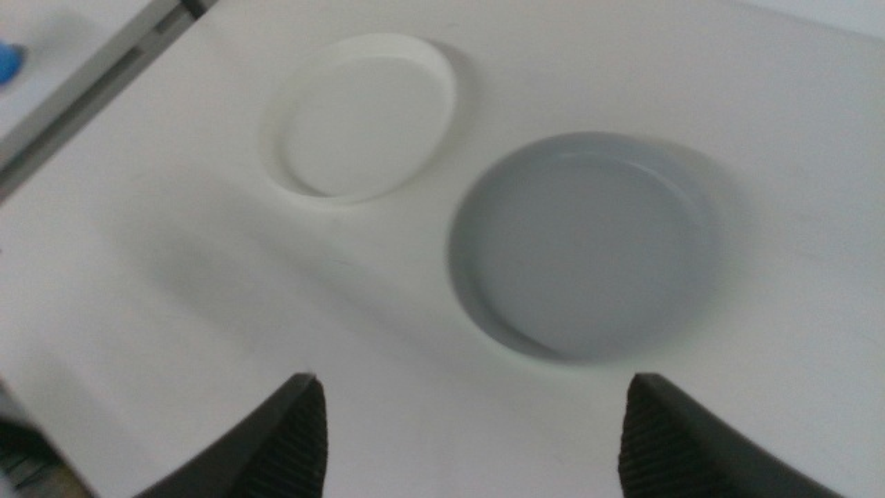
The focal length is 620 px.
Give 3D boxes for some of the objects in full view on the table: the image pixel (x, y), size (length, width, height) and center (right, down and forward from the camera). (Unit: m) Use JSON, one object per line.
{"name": "white plate", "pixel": [589, 245], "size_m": [0.175, 0.167, 0.016], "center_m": [0.093, -0.006, 0.439]}

